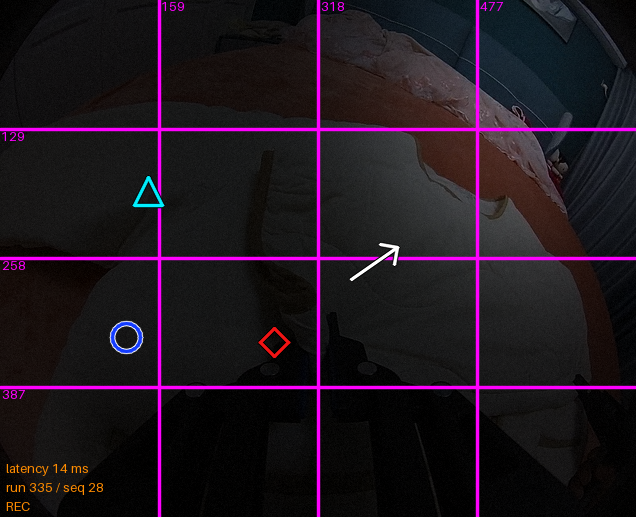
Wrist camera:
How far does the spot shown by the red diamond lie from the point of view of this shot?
3.8 in.
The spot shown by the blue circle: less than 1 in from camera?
No.
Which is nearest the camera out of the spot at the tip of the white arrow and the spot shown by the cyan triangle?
The spot shown by the cyan triangle.
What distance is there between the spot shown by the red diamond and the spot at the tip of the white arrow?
3.6 in.
